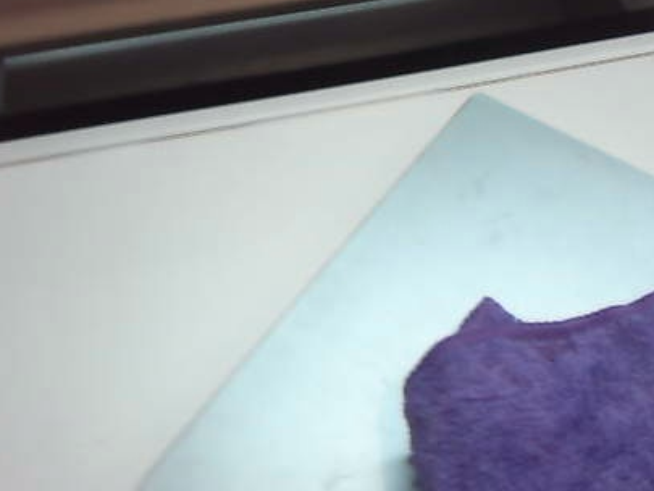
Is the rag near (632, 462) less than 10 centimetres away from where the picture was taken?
no
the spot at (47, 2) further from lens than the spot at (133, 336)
yes
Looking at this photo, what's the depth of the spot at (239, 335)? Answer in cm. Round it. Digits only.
30
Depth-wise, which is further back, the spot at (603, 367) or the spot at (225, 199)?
spot at (225, 199)
